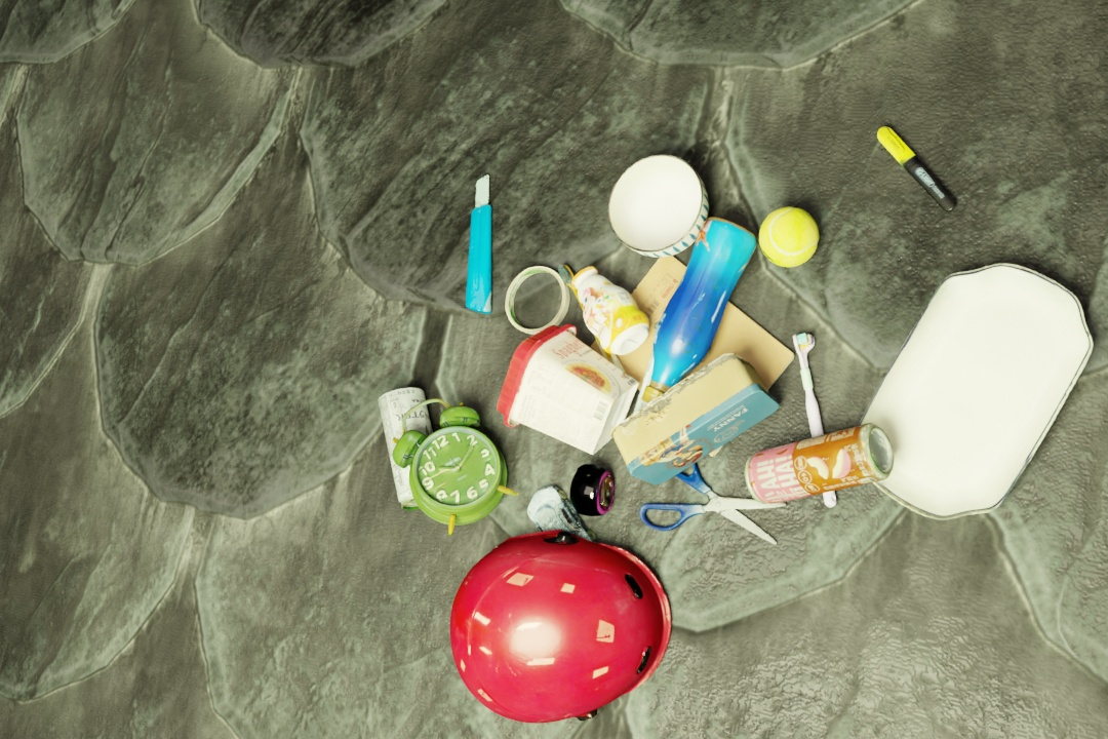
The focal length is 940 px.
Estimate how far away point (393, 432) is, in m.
1.149
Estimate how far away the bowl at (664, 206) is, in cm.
109.4
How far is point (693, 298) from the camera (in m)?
1.016
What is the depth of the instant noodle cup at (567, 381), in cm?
107.2
